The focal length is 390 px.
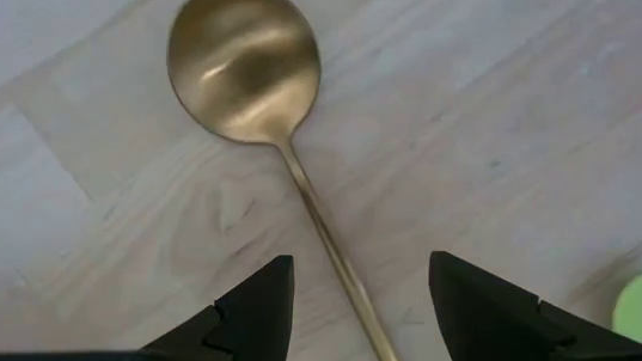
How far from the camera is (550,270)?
15.3 cm

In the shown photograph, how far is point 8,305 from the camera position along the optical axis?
0.146 meters

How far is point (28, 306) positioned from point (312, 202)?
4.60 inches

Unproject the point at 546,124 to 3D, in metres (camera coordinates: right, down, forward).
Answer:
(0.088, -0.022, 0.151)

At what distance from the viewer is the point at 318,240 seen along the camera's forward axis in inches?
5.87

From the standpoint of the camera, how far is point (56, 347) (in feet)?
0.483

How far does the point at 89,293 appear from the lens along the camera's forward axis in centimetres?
14.6

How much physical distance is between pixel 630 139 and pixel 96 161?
0.207m

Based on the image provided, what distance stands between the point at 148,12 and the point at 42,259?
101 mm

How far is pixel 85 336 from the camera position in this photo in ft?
0.483

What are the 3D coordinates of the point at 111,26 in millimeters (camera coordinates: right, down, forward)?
(-76, -56, 142)

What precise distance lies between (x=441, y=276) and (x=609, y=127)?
0.110 meters

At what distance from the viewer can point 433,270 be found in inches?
4.03

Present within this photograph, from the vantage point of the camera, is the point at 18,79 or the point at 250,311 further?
the point at 18,79

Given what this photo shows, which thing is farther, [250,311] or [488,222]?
[488,222]

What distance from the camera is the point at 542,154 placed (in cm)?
15.1

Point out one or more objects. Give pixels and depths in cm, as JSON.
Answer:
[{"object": "gold spoon", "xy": [250, 67], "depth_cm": 13.3}]
